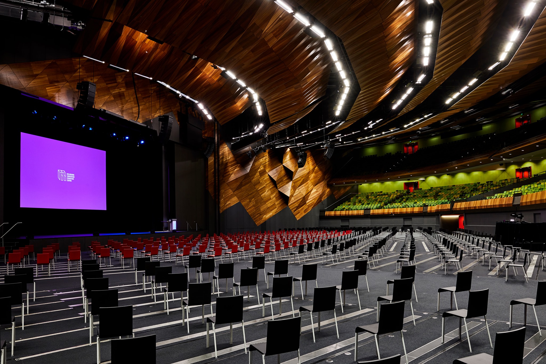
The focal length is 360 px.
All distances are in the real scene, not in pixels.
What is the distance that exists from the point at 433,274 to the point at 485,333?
5492mm

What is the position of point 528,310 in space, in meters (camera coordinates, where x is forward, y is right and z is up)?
(5.92, 4.20, -2.12)

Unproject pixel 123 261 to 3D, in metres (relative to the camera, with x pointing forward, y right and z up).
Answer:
(13.17, -5.49, -2.92)

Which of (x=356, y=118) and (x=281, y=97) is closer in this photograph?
(x=281, y=97)

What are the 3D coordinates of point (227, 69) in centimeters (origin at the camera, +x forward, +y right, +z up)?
(1283, -161, 403)

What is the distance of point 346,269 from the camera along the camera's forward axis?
11242mm

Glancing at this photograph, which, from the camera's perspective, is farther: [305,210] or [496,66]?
[305,210]

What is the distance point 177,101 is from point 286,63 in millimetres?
12556

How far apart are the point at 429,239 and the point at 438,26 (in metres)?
11.6

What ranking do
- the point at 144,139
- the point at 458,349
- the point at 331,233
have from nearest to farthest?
the point at 458,349, the point at 144,139, the point at 331,233

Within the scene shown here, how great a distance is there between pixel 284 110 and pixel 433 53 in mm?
7054

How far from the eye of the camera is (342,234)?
24734 millimetres

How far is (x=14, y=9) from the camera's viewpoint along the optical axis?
1089 cm

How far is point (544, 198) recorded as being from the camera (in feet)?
60.3

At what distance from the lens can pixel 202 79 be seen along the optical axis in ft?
53.4

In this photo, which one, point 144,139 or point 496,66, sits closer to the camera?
point 496,66

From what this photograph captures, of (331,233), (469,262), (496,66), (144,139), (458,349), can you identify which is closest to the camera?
(458,349)

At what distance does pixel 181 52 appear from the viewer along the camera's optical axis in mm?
13922

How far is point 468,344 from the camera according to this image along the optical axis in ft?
14.6

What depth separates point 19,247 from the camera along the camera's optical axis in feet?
44.2

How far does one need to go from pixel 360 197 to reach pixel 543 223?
93.9ft

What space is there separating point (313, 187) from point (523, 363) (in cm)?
3551

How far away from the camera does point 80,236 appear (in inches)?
689
